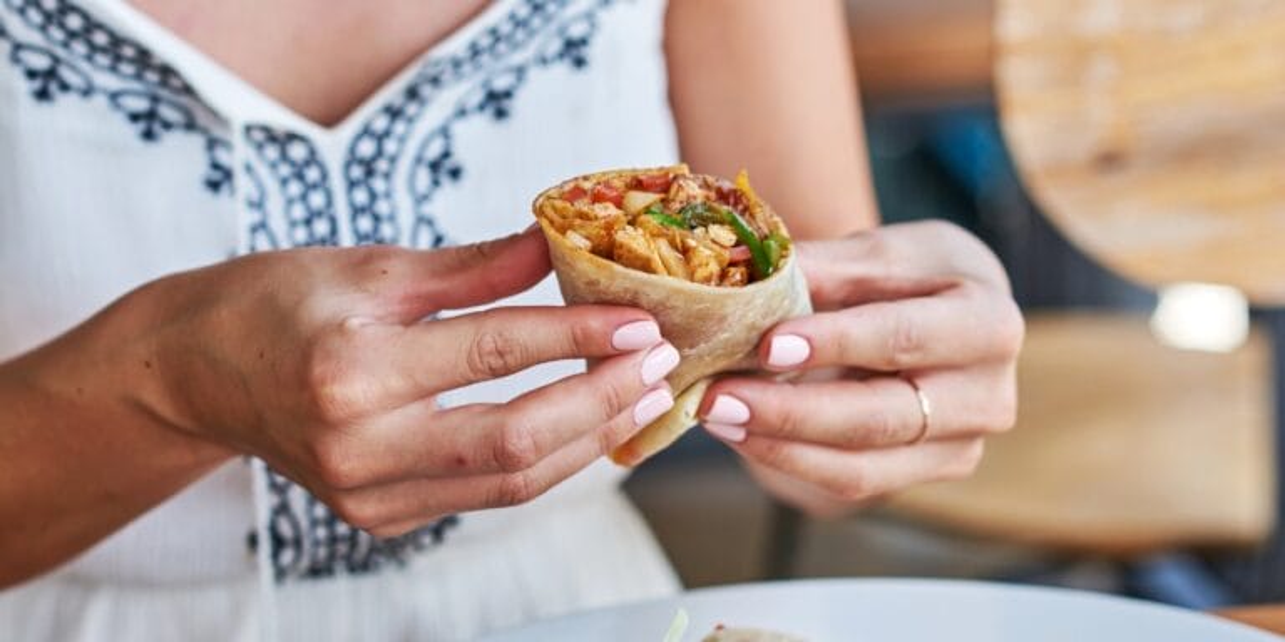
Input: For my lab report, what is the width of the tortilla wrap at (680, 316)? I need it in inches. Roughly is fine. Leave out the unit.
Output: 3
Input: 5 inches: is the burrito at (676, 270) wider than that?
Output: no
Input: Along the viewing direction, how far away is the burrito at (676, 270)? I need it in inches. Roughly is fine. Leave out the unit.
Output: 27
